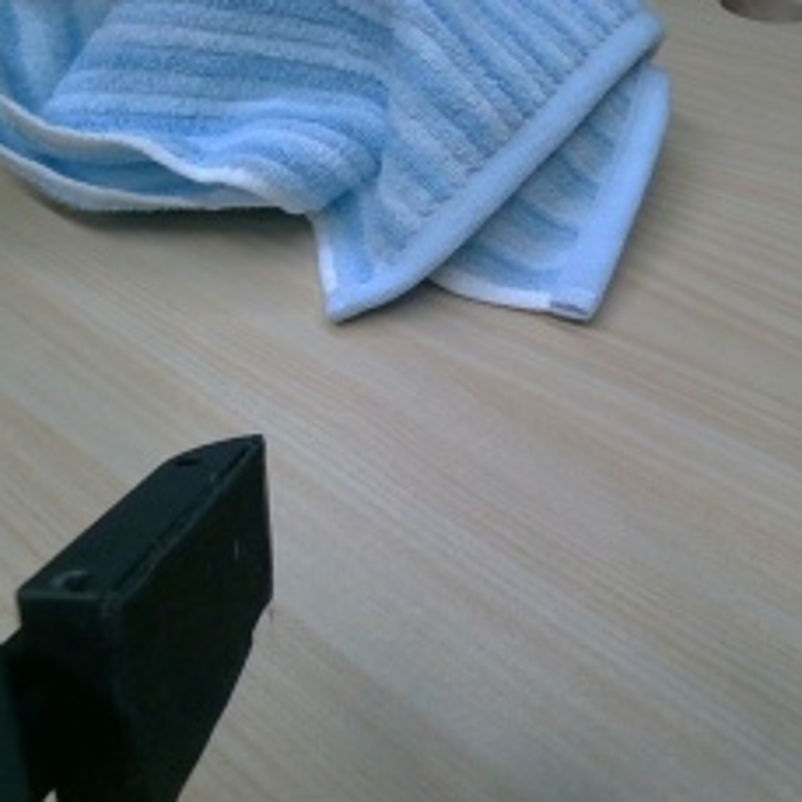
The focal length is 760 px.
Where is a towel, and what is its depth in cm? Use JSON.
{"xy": [323, 120], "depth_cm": 22.9}
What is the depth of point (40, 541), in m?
0.17
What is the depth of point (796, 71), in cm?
35.6
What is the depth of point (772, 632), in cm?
15.7
